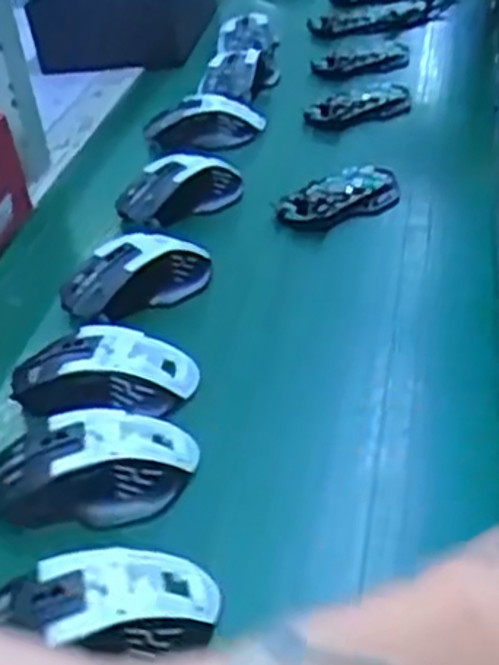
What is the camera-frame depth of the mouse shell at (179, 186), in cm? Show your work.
Edge pixels: (115, 209), (241, 174)
Physical size across the view: about 11.1 cm
Apparent size = sqrt((241 - 115)^2 + (209 - 174)^2) = 131 px
Focal length: about 920 px
Depth = focal length * physical size / apparent size = 920 * 11.1 / 131 = 78.0 cm
